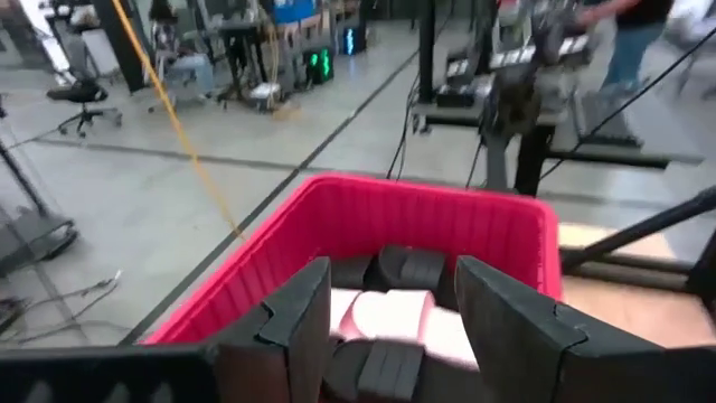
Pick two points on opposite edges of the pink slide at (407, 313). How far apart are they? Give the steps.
Actual size ≈ 8.7 cm
Edges: (401, 341), (413, 290)
Size in pixels = √((413 − 401)² + (341 − 290)²) = 52 px
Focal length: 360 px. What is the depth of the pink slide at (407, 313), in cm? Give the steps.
Depth = focal length × actual size / size in pixels = 360 × 8.7 / 52 = 60.2 cm
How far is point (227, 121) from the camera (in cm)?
404.6
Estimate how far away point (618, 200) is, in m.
2.315
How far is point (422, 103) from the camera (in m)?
1.221
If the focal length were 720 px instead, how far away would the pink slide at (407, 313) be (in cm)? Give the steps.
Depth = focal length × actual size / size in pixels = 720 × 8.7 / 52 = 120.5 cm
